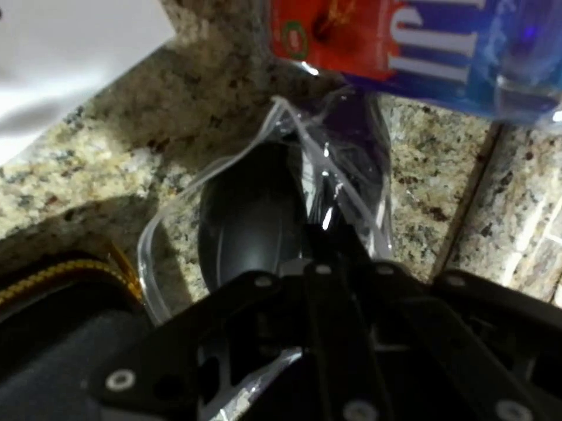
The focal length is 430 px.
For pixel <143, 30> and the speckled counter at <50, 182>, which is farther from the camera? speckled counter at <50, 182>
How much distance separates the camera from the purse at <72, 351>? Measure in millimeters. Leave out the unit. 147
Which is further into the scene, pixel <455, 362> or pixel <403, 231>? pixel <403, 231>
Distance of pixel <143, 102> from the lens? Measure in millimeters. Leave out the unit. 178
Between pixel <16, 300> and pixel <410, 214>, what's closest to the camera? pixel <16, 300>
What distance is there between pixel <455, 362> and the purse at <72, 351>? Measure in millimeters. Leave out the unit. 126
